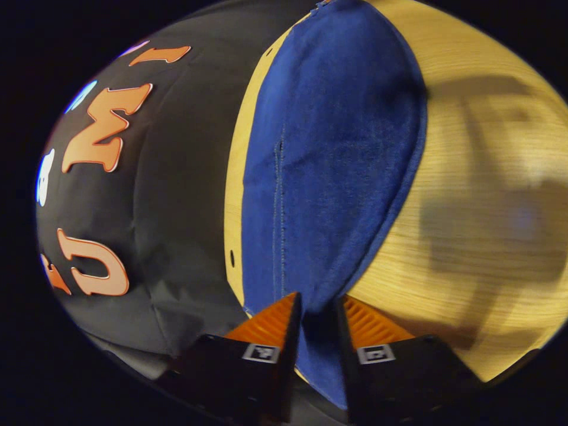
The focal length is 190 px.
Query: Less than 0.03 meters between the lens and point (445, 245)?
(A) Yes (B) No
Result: (B)
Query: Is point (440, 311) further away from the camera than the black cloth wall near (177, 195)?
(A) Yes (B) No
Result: (B)
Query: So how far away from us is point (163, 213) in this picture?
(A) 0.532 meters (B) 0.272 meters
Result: (A)
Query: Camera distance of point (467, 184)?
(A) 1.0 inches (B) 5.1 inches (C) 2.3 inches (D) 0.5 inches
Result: (C)
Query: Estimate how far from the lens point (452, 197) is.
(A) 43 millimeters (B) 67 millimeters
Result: (B)
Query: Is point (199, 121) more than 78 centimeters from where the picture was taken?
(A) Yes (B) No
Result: (B)
